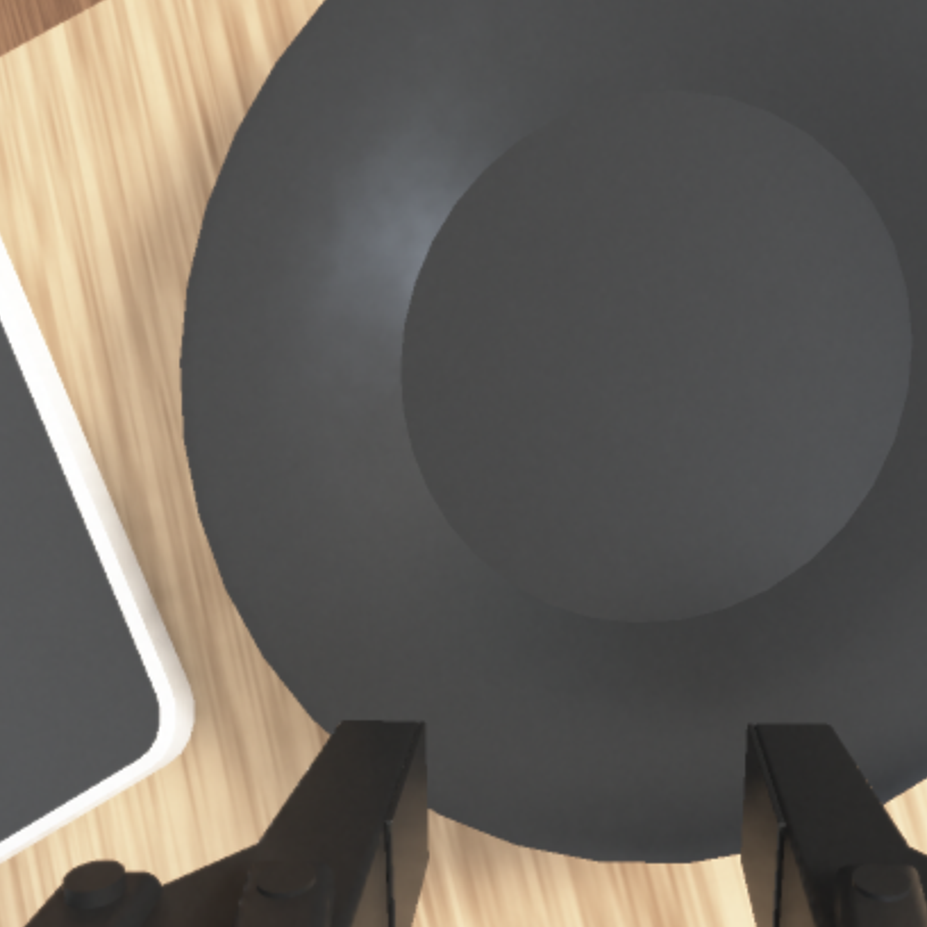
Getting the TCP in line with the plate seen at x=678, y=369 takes 0.01 m to the right and 0.04 m up.
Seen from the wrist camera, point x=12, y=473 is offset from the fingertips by 0.11 m to the left.
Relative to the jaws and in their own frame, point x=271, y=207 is 0.05 m to the left, 0.06 m up and 0.08 m forward.
